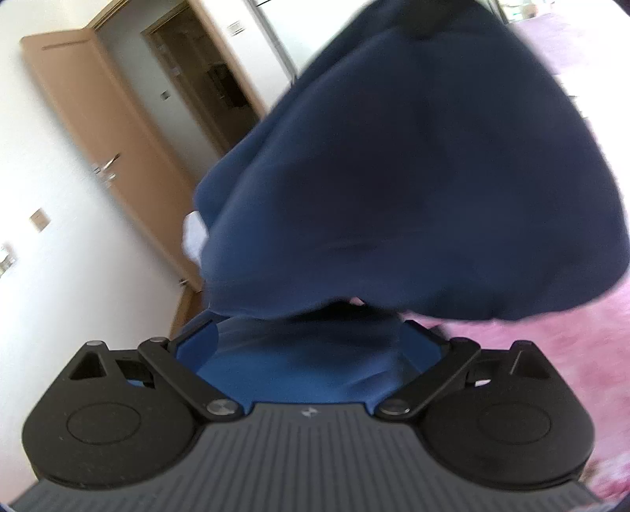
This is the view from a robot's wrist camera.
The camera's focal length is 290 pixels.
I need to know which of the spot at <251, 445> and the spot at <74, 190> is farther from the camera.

The spot at <74, 190>.

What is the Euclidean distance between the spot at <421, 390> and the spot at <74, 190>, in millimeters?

About 1513 millimetres.

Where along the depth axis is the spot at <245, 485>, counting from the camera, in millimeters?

About 41 millimetres.

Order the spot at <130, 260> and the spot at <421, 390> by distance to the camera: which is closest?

The spot at <421, 390>.

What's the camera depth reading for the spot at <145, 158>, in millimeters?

About 1421 millimetres.

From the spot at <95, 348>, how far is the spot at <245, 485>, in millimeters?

About 74 millimetres.

